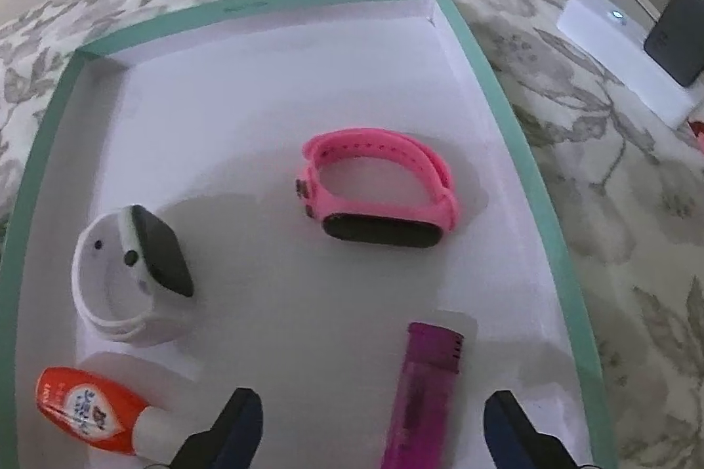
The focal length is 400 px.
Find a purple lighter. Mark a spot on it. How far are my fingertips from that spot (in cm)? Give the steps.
Where the fingertips would meet: at (372, 398), depth ≈ 12.9 cm
Purple lighter: at (418, 436), depth ≈ 12.7 cm
Forward = object depth - fingertip depth = 12.7 - 12.9 = -0.2 cm
Right of the fingertips ≈ 1.5 cm
Down from the fingertips ≈ 1.3 cm
Straight-line distance = sqrt(forward^2 + right^2 + down^2) = sqrt((-0.2)^2 + 1.5^2 + 1.3^2) = 2.0 cm
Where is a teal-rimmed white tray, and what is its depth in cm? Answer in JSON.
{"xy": [533, 193], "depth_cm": 14.6}
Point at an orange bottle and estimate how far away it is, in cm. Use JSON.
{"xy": [90, 410], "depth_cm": 11.4}
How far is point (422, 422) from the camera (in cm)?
12.8
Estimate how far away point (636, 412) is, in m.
0.140
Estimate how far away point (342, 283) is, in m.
0.152
